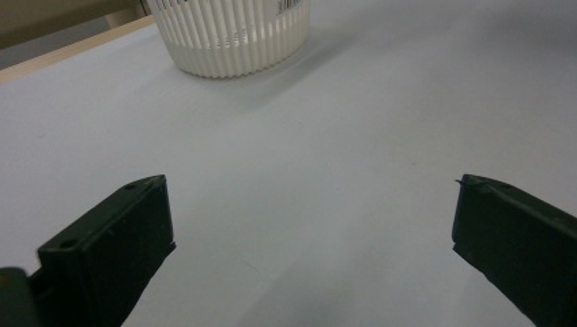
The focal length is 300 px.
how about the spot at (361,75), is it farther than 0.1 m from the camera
Yes
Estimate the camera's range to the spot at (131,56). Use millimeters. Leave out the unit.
316
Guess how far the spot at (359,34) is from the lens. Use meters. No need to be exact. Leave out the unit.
0.32
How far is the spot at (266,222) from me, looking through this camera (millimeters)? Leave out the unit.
165
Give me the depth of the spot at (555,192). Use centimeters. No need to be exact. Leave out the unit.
17
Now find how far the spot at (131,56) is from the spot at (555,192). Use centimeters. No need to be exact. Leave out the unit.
38
